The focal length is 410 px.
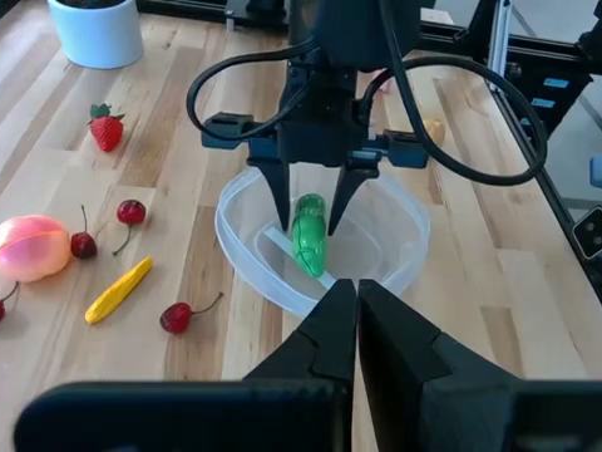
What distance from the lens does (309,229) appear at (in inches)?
13.62

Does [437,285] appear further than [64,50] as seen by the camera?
No

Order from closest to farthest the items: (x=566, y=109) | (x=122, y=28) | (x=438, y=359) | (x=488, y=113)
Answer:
(x=438, y=359), (x=122, y=28), (x=488, y=113), (x=566, y=109)

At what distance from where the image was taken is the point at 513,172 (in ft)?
1.65

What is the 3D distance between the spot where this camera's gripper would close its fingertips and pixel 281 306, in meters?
0.25

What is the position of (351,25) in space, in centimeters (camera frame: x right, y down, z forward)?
(2.8, -10.7, 21.7)

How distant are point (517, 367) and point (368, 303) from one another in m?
0.32

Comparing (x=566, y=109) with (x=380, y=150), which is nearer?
(x=380, y=150)

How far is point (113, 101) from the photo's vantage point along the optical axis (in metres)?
0.51

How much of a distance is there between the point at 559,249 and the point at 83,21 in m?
0.61

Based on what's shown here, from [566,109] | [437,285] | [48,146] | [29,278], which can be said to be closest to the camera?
[29,278]

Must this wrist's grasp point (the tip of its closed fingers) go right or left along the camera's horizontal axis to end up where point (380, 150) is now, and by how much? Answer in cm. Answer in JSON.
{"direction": "right", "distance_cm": 4.1}

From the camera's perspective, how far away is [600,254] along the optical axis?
39.6cm

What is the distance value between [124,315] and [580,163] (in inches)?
85.74

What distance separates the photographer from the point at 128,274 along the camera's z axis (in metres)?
0.34

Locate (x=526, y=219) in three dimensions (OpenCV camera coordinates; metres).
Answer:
(0.260, -0.008, 0.451)

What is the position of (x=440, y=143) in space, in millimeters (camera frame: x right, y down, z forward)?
(177, -104, 504)

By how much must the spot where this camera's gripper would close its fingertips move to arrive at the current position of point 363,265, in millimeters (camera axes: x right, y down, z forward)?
(43, 18, 277)

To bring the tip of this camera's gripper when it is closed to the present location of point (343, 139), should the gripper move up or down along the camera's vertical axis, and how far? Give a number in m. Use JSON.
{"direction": "up", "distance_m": 0.079}

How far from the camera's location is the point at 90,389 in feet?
0.11

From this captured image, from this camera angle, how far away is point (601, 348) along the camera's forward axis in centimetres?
35.4

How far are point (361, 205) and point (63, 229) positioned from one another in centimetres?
27.2

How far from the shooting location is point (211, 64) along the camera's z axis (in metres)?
0.58

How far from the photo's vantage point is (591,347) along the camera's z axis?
35.4 cm

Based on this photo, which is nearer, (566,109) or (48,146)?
(48,146)

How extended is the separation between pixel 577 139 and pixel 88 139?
2299 millimetres

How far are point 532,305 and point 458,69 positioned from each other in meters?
0.44
